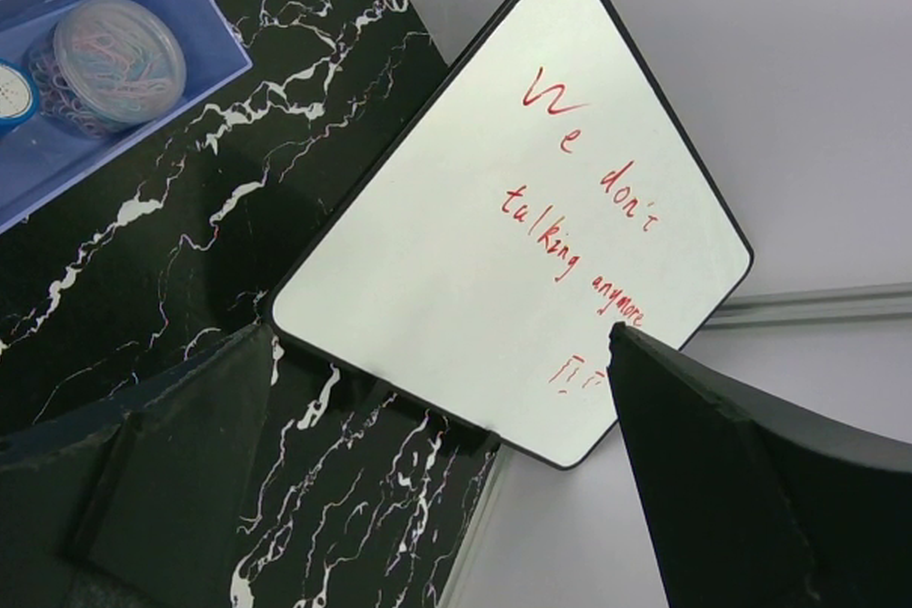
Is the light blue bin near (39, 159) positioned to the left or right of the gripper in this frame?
Left
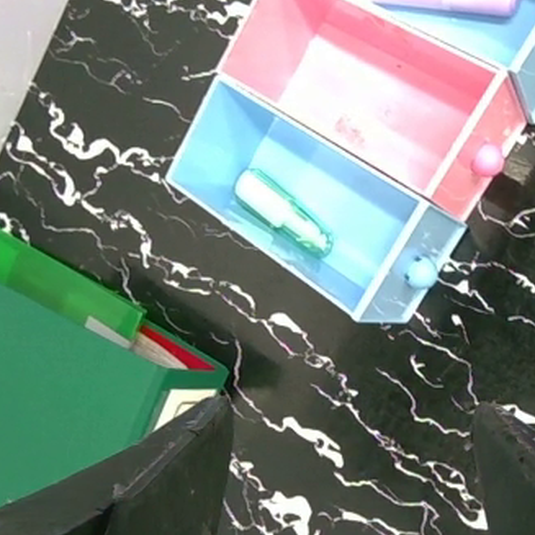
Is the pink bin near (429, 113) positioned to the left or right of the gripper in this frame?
Right
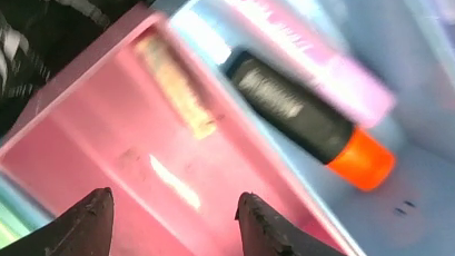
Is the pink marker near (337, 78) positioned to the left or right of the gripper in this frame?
Right
